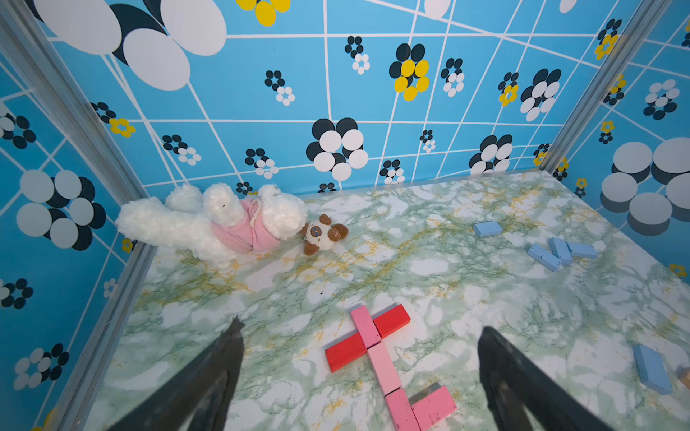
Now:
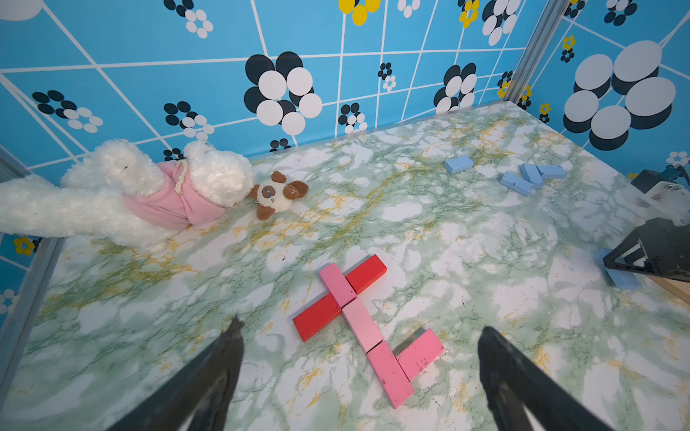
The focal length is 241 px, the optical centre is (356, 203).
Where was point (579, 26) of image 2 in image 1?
[618, 113]
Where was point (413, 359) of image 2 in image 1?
[426, 411]
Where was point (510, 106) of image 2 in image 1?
[545, 175]
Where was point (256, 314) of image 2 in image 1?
[294, 339]
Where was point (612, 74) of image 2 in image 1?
[652, 163]
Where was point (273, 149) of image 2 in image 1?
[321, 190]
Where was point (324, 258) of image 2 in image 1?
[356, 298]
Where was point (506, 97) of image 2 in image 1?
[542, 166]
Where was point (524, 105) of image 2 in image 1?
[560, 175]
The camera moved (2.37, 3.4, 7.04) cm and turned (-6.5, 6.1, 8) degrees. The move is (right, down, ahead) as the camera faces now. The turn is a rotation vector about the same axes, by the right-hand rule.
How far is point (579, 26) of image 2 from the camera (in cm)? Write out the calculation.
In image 1: (618, 113)
Lens distortion: small, but non-square pixels can throw off triangulation
Depth ≈ 63.8 cm
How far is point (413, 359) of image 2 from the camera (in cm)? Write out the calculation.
In image 1: (426, 411)
Lens distortion: small, but non-square pixels can throw off triangulation
Depth ≈ 30.8 cm
